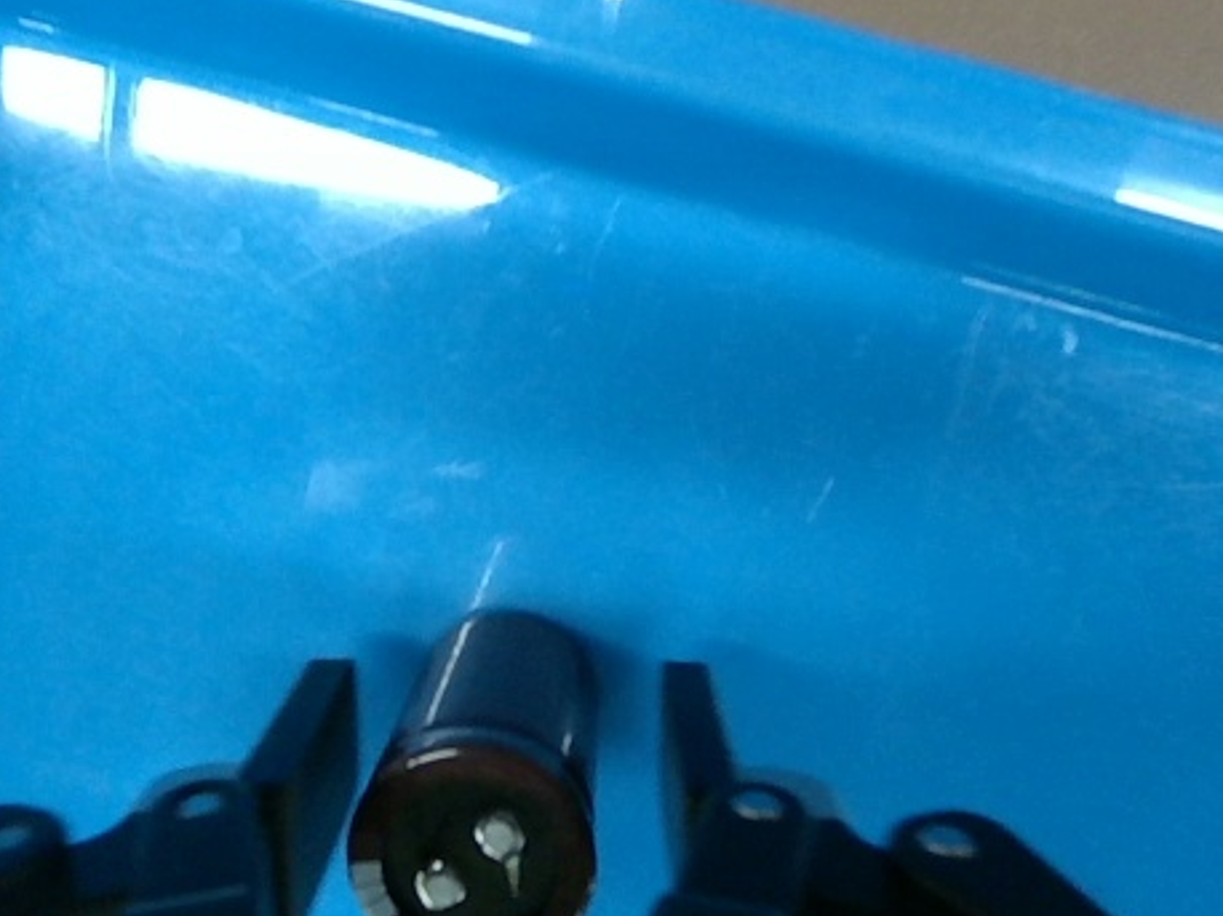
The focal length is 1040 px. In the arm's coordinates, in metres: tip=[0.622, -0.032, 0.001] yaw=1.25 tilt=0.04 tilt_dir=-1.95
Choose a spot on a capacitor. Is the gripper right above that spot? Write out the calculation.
Capacitor: pixel (481, 797)
Where the gripper would land: (504, 755)
Gap right in the picture ≈ 0.002 m
Gap up in the picture ≈ 0.015 m, ignoring height (the point only appears below the landing spot because of the viewpoint)
Picture right, in the arm's axes = (cos(yaw), sin(yaw)) = (cos(1.25), sin(1.25)) = (0.315, 0.949)
Picture up, in the arm's axes = (-sin(yaw), cos(yaw)) = (-0.949, 0.315)
Move = gap right * picture right + gap up * picture up = 0.002 * (0.315, 0.949) + 0.015 * (-0.949, 0.315) = (-0.014, 0.007) m
Goal = tip + move = (0.622, -0.032) + (-0.014, 0.007) = (0.608, -0.025) m
Length of the move = sqrt((-0.014)^2 + 0.007^2) = 0.016 m
Lined up (within 0.02 m)? 0.016 < 0.02, so yes
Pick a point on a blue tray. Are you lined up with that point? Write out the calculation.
Blue tray: pixel (775, 407)
Where the gripper would land: (504, 755)
Gap right in the picture ≈ 0.044 m
Gap up in the picture ≈ 0.056 m
Picture right, in the arm's axes = (cos(yaw), sin(yaw)) = (cos(1.25), sin(1.25)) = (0.315, 0.949)
Picture up, in the arm's axes = (-sin(yaw), cos(yaw)) = (-0.949, 0.315)
Move = gap right * picture right + gap up * picture up = 0.044 * (0.315, 0.949) + 0.056 * (-0.949, 0.315) = (-0.039, 0.059) m
Goal = tip + move = (0.622, -0.032) + (-0.039, 0.059) = (0.583, 0.027) m
Length of the move = sqrt((-0.039)^2 + 0.059^2) = 0.071 m
Lined up (within 0.02 m)? 0.071 >= 0.02, so no
